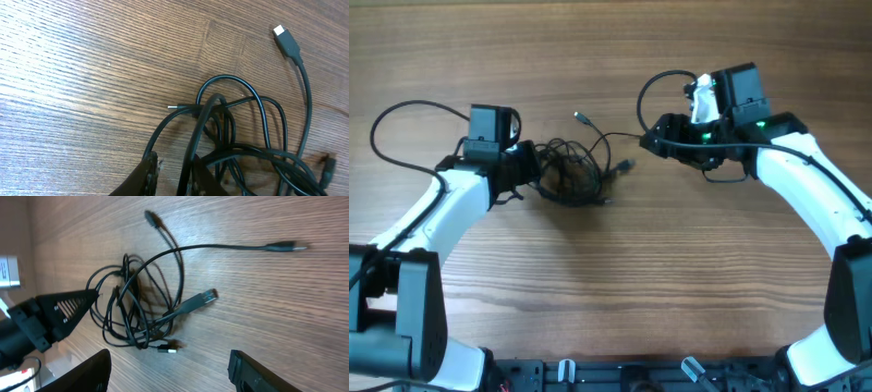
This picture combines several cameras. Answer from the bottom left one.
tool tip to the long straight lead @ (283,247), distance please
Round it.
It measures 13 centimeters.
